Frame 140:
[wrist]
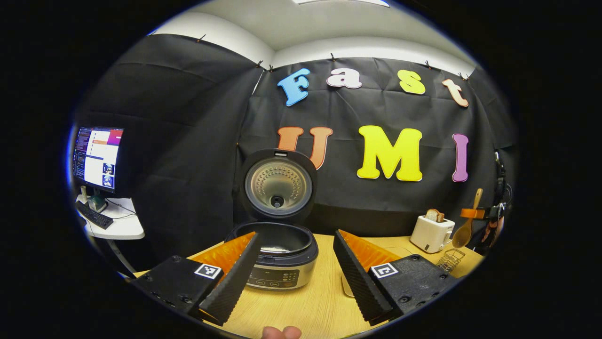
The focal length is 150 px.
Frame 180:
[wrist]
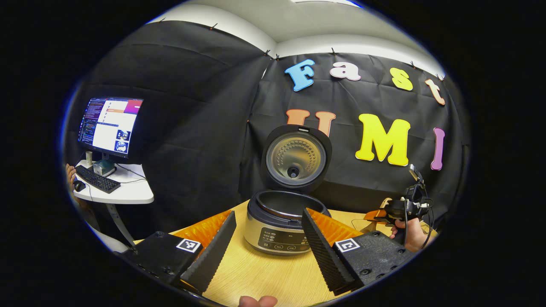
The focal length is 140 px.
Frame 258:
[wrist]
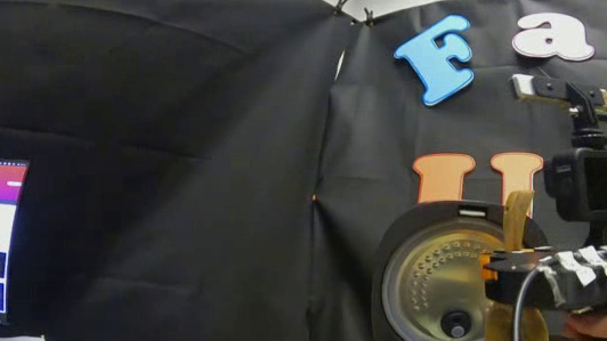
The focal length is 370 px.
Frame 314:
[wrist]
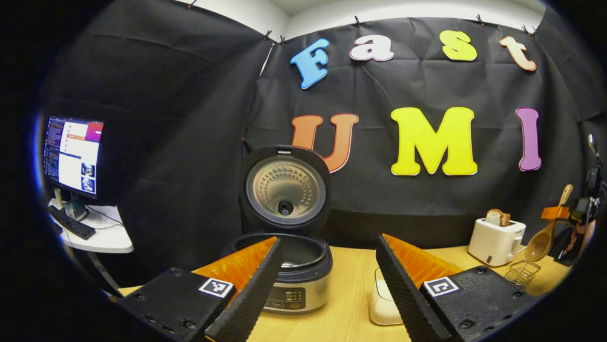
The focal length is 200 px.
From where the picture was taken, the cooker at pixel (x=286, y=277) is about 0.262 m away.
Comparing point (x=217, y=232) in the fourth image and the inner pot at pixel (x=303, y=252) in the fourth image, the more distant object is point (x=217, y=232) in the fourth image.
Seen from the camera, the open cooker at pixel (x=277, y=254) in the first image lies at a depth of 0.247 m.
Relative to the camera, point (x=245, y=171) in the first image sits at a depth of 0.400 m.
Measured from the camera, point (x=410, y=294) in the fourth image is 0.064 m away.
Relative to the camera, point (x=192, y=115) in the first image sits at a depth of 0.622 m.
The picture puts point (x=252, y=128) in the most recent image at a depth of 0.958 m.
